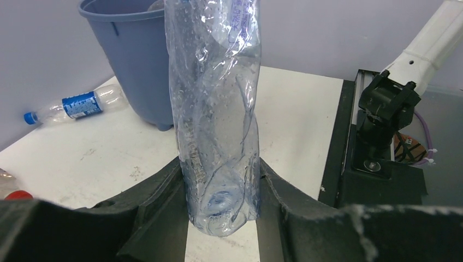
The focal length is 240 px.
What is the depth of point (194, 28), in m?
0.080
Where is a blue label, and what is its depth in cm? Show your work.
Pixel: (81, 106)
Edge pixels: (79, 95), (84, 115)
Apparent size = √((84 - 79)² + (115 - 95)²) = 21 px
Physical size ≈ 5.3 cm
Depth = focal length × physical size / apparent size = 240 × 5.3 / 21 = 60.6 cm
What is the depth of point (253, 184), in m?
0.107
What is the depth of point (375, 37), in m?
0.642
